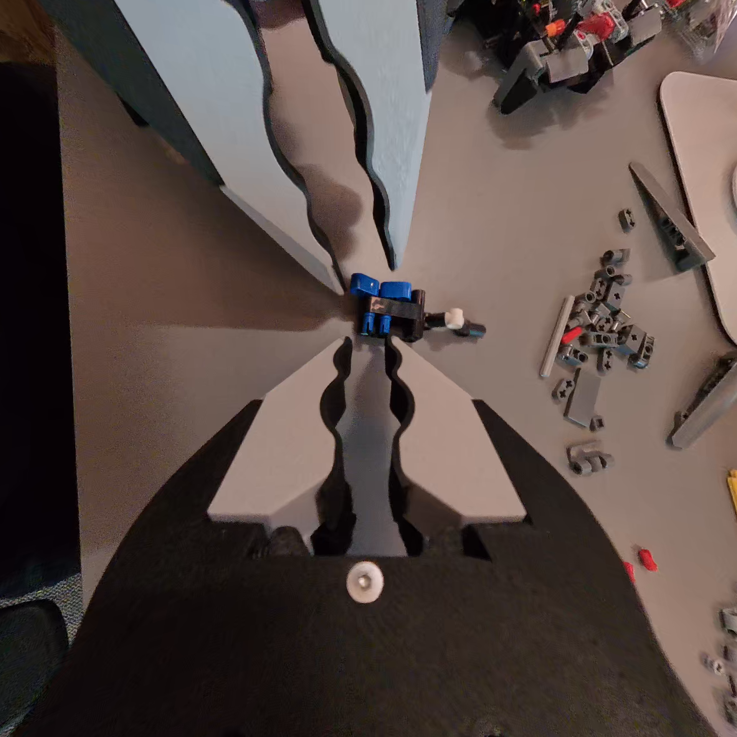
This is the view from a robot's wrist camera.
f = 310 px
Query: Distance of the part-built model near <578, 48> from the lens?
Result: That's 18.1 cm.
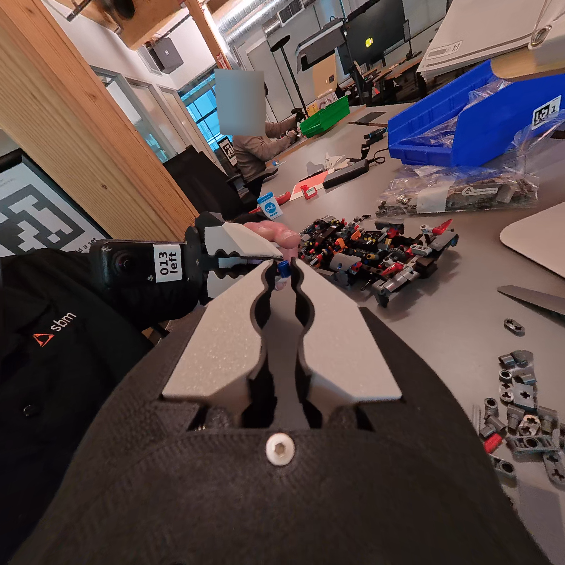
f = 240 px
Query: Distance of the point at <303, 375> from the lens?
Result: That's 7.4 cm.
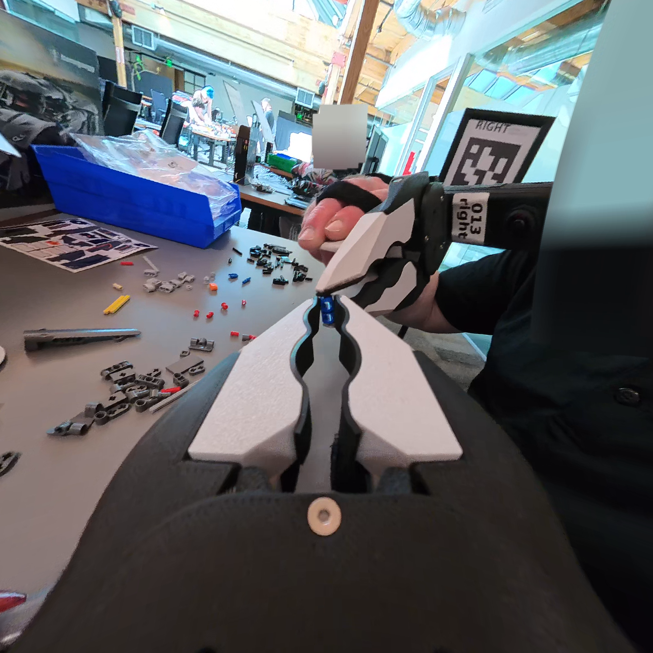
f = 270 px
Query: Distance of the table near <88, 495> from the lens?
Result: That's 17.3 cm.
